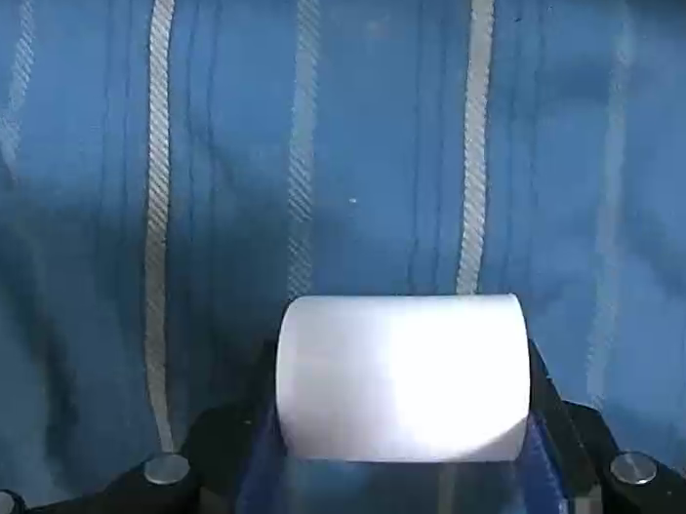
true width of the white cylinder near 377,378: 29 millimetres.
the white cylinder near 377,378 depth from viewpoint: 97 millimetres.
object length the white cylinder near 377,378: 42 millimetres.
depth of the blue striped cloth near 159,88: 111 millimetres.
